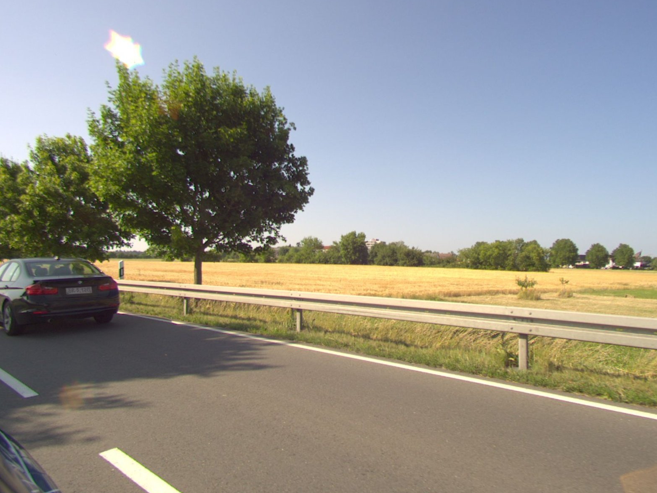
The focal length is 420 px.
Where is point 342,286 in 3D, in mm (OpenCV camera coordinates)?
(1388, 3717, 40094)

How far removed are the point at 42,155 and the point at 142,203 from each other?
14169 mm

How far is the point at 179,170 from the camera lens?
12.9 metres

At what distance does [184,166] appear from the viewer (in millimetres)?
13418

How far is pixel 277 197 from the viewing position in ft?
48.9

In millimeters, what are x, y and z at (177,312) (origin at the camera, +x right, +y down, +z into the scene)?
(-3768, 1610, 10722)

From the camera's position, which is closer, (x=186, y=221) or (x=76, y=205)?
(x=186, y=221)

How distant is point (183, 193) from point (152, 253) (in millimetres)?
4792

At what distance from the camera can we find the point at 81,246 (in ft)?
86.4

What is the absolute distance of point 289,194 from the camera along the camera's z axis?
14888 millimetres

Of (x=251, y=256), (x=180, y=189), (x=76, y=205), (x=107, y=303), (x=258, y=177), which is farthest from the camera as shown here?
(x=76, y=205)

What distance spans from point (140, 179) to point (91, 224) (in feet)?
45.1

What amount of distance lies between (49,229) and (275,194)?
15.4 meters

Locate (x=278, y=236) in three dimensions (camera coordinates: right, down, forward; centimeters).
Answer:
(-179, -35, 1531)

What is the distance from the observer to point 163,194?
46.7 ft

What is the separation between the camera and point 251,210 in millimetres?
14912

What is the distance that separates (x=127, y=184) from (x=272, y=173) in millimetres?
4605

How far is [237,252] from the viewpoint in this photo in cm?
1579

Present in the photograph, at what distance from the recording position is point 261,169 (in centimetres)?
1695

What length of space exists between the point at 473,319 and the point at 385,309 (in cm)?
615

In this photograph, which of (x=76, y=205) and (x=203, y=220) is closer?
(x=203, y=220)

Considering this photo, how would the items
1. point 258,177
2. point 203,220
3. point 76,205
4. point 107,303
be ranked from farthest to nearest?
point 76,205 → point 258,177 → point 203,220 → point 107,303
